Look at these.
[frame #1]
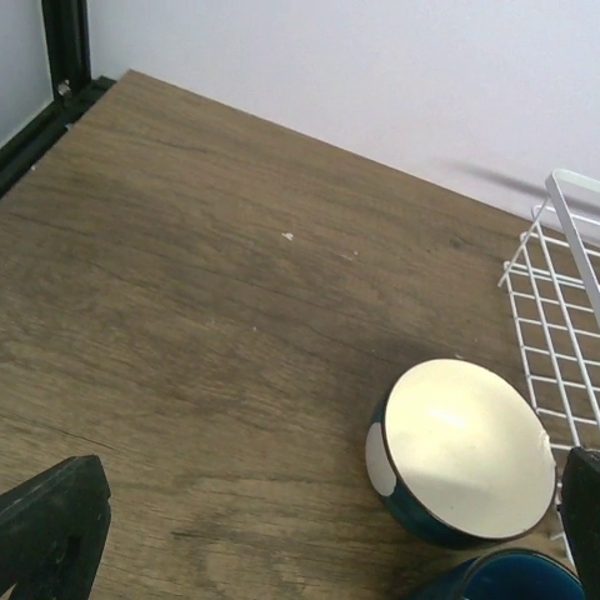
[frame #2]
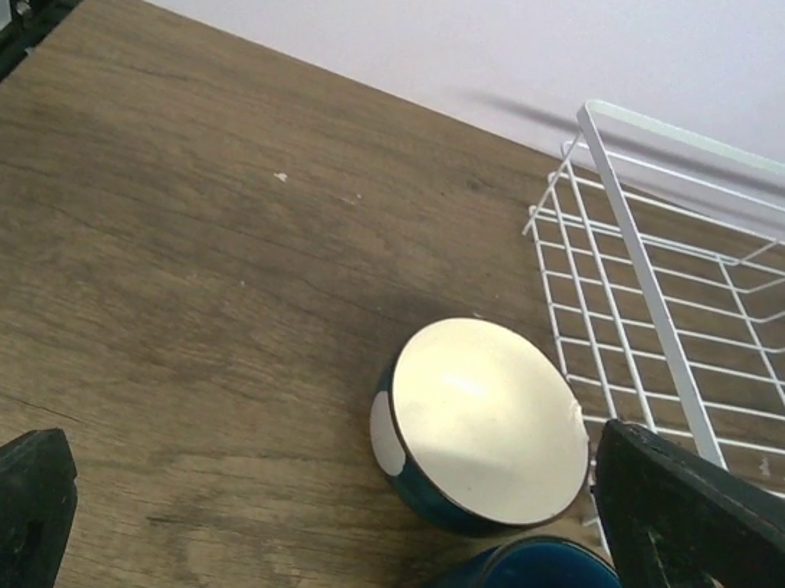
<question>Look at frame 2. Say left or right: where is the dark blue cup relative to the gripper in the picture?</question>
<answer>Right.</answer>
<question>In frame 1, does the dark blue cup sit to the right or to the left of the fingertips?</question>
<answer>Right.</answer>
